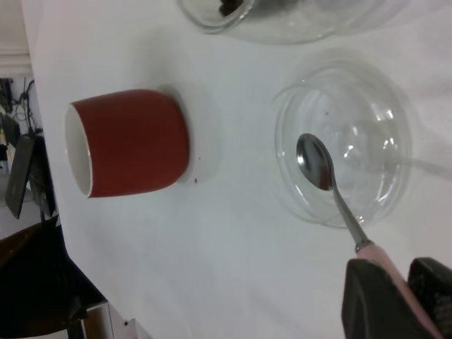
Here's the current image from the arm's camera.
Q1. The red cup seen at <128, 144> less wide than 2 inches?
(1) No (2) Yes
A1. 1

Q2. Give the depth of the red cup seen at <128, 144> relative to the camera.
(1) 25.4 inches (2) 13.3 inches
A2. 2

